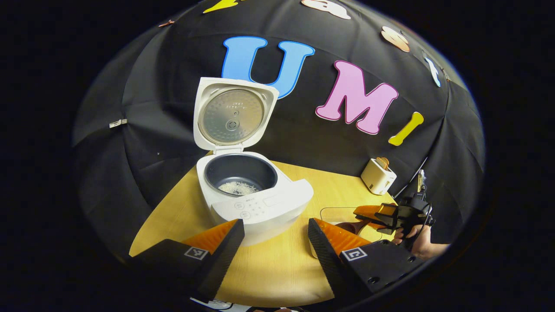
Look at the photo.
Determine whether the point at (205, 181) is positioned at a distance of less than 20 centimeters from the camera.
no

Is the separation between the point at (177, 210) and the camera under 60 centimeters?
yes

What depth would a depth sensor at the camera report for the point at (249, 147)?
~65.5 centimeters

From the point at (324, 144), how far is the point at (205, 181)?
~53.7 centimeters

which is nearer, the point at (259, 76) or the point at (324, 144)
the point at (259, 76)

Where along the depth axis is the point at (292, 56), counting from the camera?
~35.6 centimeters

